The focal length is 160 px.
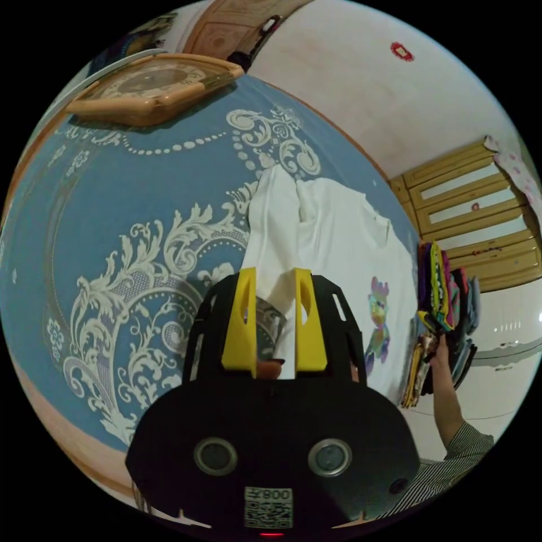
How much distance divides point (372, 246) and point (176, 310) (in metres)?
0.57

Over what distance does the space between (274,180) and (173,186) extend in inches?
8.01

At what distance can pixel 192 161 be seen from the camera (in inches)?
9.25

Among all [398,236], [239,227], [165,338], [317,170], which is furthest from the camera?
[398,236]

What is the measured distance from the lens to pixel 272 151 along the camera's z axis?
12.97 inches

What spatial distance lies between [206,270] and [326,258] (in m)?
0.26

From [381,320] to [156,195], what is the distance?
27.22 inches

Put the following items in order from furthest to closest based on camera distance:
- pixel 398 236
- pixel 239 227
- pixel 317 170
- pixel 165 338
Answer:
pixel 398 236, pixel 317 170, pixel 239 227, pixel 165 338

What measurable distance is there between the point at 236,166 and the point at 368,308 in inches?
19.89

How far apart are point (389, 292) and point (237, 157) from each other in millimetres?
655

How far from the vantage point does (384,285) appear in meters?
0.49

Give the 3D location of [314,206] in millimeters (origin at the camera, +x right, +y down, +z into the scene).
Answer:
(97, -167, 351)

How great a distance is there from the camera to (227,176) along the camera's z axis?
26.7cm

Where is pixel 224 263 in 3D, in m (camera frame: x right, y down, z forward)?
(-0.079, -0.021, 0.250)

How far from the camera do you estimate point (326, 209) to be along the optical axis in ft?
1.21

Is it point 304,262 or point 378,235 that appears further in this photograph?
point 378,235

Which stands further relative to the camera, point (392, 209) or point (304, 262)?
point (392, 209)

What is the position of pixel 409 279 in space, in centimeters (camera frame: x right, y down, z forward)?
(71.4, 1.9, 65.4)

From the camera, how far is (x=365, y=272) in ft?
1.41

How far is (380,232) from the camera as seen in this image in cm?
51.7

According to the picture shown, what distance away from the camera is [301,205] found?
336mm

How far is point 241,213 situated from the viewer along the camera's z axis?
274 mm

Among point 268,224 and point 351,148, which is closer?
point 268,224
